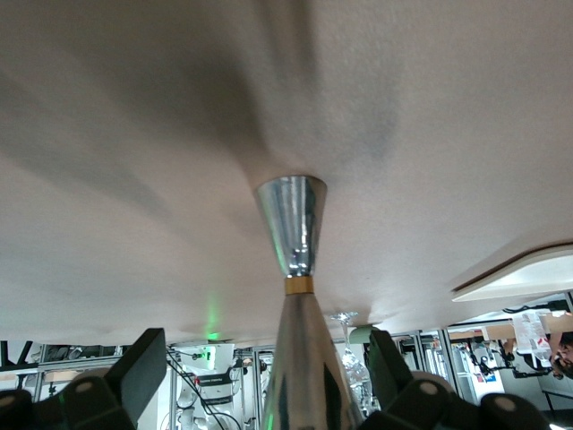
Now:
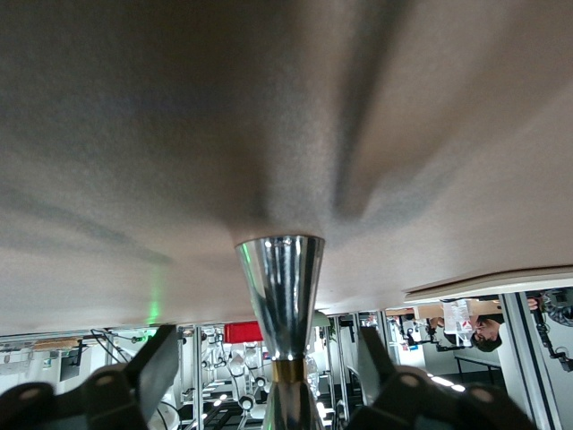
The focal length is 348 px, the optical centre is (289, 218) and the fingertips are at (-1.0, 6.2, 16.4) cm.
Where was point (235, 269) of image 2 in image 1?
[263, 232]
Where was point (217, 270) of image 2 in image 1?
[248, 233]
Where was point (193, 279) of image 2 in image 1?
[232, 253]
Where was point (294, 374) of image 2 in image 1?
[303, 288]
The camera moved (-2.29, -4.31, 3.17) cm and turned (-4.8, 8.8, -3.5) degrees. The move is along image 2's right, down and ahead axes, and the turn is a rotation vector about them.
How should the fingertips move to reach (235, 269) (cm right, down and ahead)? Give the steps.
Match in image 1: (263, 232)
Lens distortion: small
Without the rotation = (263, 232) rotated by (4.8, -8.8, 3.5) degrees = (208, 199)
Disparity in y = 199 − 269 = -70 px
Pixels from centre = 199 − 218 = -19 px
Depth = (focal length × move down − pixels from centre × move ahead) / disparity = (348 × (-4.31) − (-19) × 3.17) / (-70) = (-1499.88 − (-60.23)) / (-70) = -1439.65 / (-70) = 20.6 cm
Right of the camera = (x − centre x) × depth / focal length = (235 − 289) × 20.6 / 348 = -3.2 cm
Down from the camera = (y − centre y) × depth / focal length = (269 − 218) × 20.6 / 348 = 3.0 cm
Offset = (right, down, depth) − fingertips = (-3.2, 3.0, 20.6) − (-1.0, 6.2, 16.4) = (-2.2, -3.2, 4.2) cm
Is that point where the fingertips would close? no
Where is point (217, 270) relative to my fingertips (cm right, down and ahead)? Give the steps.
Match in image 1: (248, 233)
Lens distortion: small
Without the rotation = (248, 233) rotated by (4.8, -8.8, 3.5) degrees = (192, 200)
Disparity in y = 200 − 270 = -70 px
Pixels from centre = 200 − 218 = -18 px
Depth = (focal length × move down − pixels from centre × move ahead) / disparity = (348 × (-4.31) − (-18) × 3.17) / (-70) = (-1499.88 − (-57.06)) / (-70) = -1442.82 / (-70) = 20.6 cm
Right of the camera = (x − centre x) × depth / focal length = (217 − 289) × 20.6 / 348 = -4.3 cm
Down from the camera = (y − centre y) × depth / focal length = (270 − 218) × 20.6 / 348 = 3.1 cm
Offset = (right, down, depth) − fingertips = (-4.3, 3.1, 20.6) − (-1.0, 6.2, 16.4) = (-3.3, -3.1, 4.2) cm
Is that point where the fingertips would close? no
